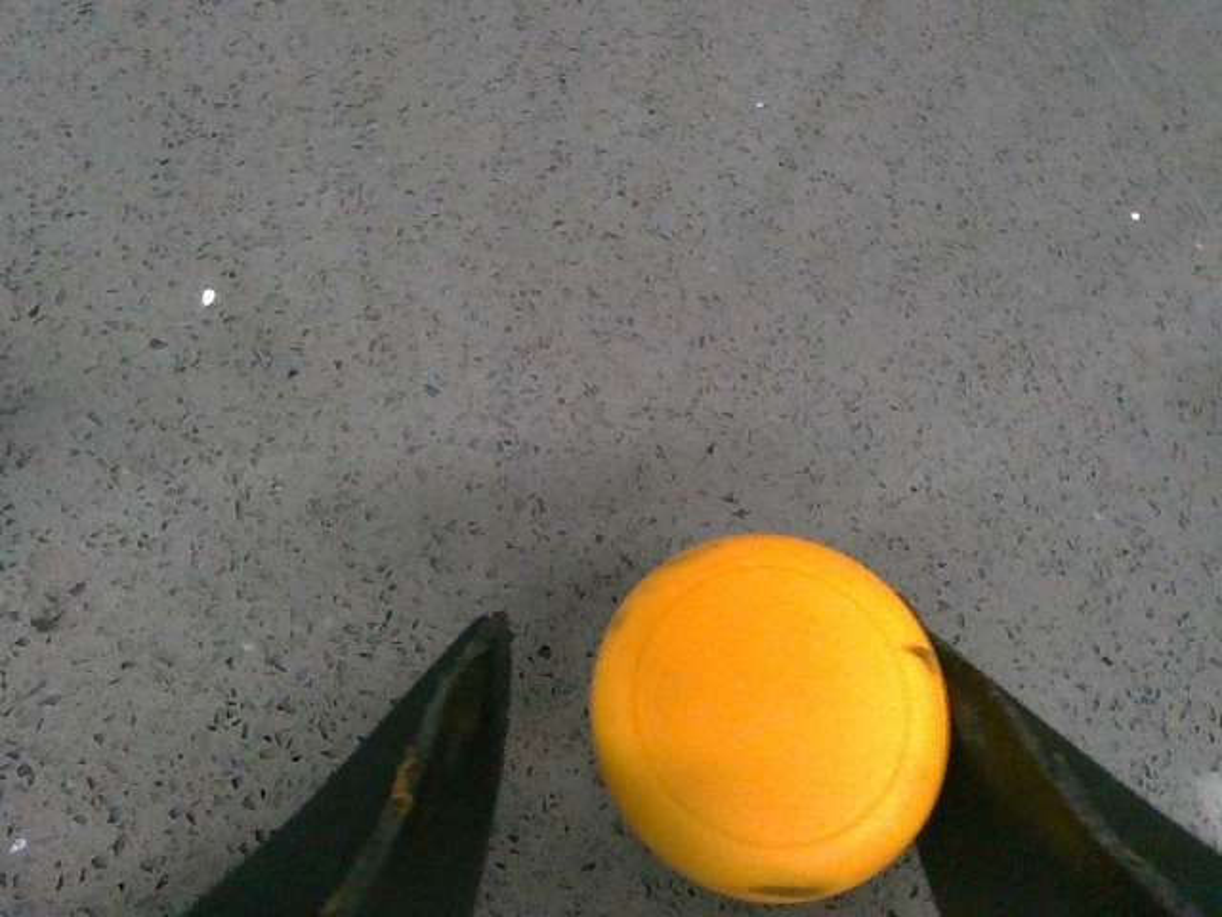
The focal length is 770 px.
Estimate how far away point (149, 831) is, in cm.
13.7
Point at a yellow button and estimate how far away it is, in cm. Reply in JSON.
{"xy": [770, 715], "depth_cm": 7.8}
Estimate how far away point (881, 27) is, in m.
0.283
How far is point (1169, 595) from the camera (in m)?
0.198
